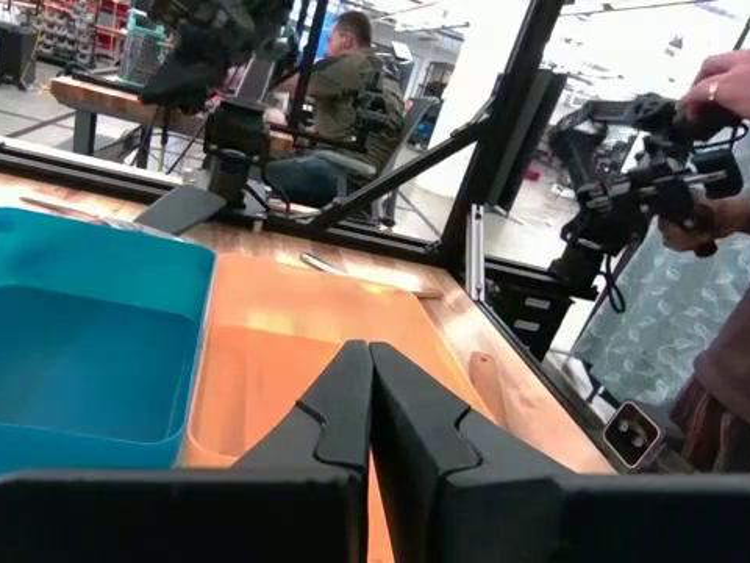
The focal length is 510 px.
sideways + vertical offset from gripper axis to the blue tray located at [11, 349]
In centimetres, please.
You'd move 24.3 cm left and 11.7 cm down.
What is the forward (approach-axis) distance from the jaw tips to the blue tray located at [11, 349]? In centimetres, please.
Looks like 23.8 cm.
